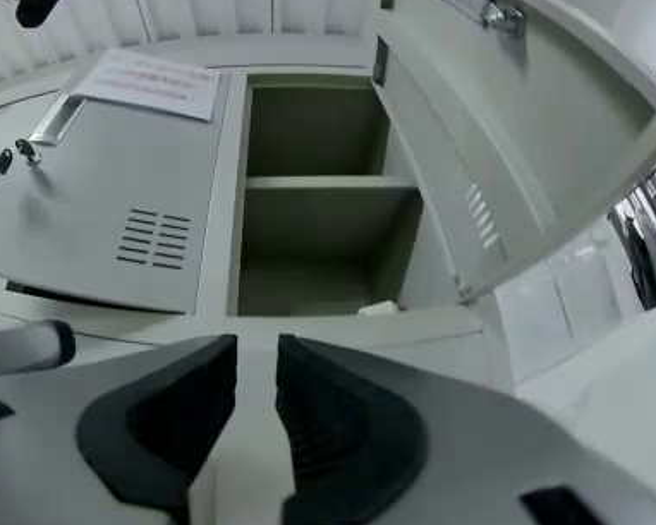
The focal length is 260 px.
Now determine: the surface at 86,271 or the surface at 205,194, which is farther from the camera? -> The surface at 205,194
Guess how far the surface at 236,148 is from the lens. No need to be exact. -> 30 cm
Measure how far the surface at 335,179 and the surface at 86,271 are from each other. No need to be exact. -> 34 cm
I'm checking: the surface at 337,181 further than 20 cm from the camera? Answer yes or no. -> Yes
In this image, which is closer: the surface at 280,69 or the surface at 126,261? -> The surface at 126,261
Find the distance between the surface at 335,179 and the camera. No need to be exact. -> 38 cm
